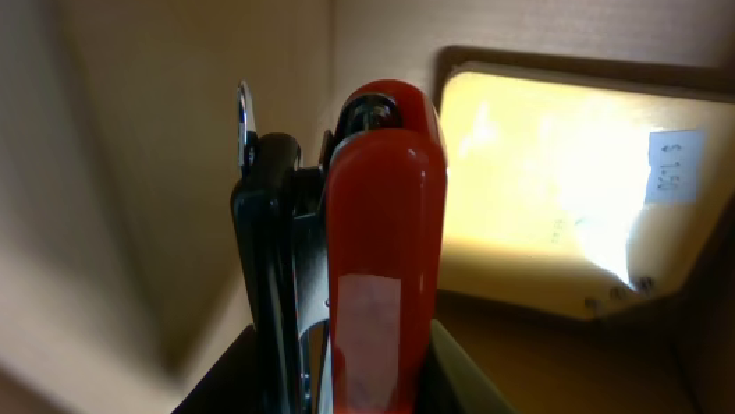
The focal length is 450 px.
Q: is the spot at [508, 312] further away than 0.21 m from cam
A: No.
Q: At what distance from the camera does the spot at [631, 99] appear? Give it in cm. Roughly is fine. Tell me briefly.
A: The distance from the camera to the spot at [631, 99] is 12 cm.
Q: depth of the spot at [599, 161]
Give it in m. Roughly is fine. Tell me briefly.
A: Looking through the camera, the spot at [599, 161] is about 0.13 m away.
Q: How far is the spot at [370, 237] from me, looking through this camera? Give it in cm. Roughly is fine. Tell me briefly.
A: In camera coordinates, the spot at [370, 237] has a depth of 6 cm.
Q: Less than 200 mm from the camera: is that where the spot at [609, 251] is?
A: Yes.
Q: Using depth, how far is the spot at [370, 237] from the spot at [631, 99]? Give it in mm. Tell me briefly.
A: A string stretched from the spot at [370, 237] to the spot at [631, 99] would measure 102 mm.
